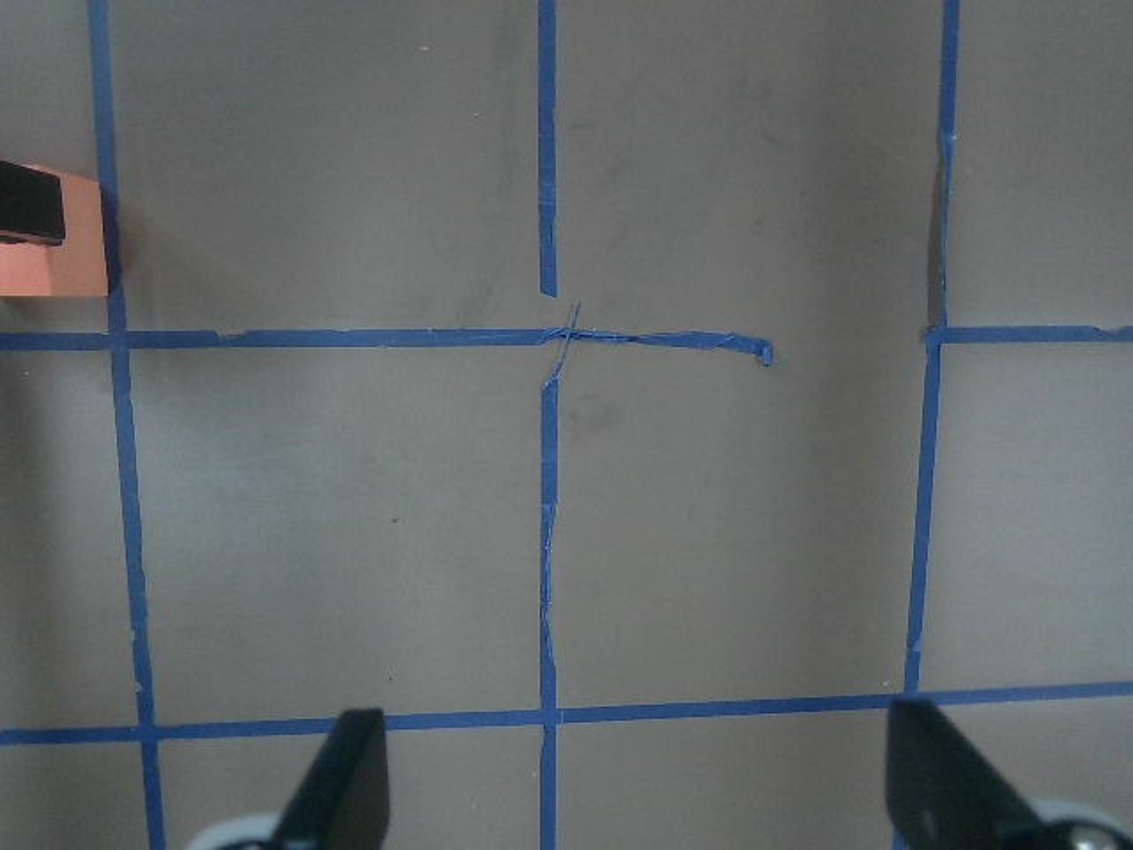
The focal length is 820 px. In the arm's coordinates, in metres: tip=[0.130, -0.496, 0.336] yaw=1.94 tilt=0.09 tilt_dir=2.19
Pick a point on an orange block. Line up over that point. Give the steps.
Orange block: at (68, 270)
Going straight down, the gripper lands at: (543, 480)
Offset right in the picture ≈ -0.243 m
Offset up in the picture ≈ 0.124 m
Picture right, in the arm's axes = (cos(yaw), sin(yaw)) = (cos(1.94), sin(1.94)) = (-0.361, 0.933)
Picture up, in the arm's axes = (-sin(yaw), cos(yaw)) = (-0.933, -0.361)
Move = offset right × picture right + offset up × picture up = -0.243 × (-0.361, 0.933) + 0.124 × (-0.933, -0.361) = (-0.028, -0.271) m
Target = tip + move = (0.130, -0.496) + (-0.028, -0.271) = (0.102, -0.767) m
Length of the move = √((-0.028)² + (-0.271)²) = 0.272 m
Lined up before the move (within 0.02 m)? 0.272 ≥ 0.02, so no
